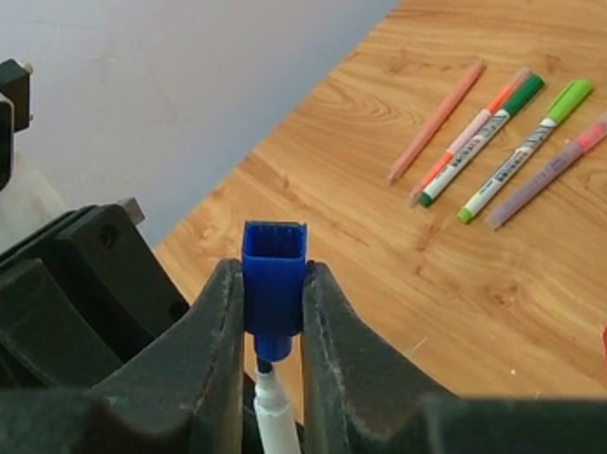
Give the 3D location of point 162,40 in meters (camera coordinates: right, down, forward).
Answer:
(-0.159, -0.209, 0.741)

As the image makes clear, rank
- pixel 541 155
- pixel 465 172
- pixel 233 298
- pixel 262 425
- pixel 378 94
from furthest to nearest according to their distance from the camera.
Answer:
1. pixel 378 94
2. pixel 465 172
3. pixel 541 155
4. pixel 262 425
5. pixel 233 298

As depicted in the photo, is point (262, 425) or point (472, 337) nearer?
point (262, 425)

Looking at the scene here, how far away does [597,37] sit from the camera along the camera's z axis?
21.10 inches

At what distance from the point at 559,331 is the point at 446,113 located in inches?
9.91

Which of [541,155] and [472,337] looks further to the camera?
[541,155]

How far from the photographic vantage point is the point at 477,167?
52.0 centimetres

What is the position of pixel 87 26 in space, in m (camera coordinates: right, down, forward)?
(-0.231, -0.214, 0.702)

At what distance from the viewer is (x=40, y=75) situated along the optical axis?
0.697 meters

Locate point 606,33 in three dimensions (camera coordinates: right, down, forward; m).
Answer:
(0.241, -0.154, 0.533)

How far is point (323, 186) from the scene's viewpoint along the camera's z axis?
63.4 centimetres

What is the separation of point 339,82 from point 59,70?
30.5cm

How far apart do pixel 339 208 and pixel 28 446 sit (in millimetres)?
563

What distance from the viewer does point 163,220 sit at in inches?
32.03

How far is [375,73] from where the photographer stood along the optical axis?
71.5 centimetres

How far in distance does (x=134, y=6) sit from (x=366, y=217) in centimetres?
36.6

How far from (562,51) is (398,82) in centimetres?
17.2

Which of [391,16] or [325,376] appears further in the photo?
[391,16]

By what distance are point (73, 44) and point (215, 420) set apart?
2.315ft

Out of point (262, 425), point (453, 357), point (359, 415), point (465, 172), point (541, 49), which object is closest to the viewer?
point (359, 415)

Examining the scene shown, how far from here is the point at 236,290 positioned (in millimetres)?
124

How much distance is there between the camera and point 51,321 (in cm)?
18.7

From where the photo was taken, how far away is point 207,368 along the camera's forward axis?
0.288ft
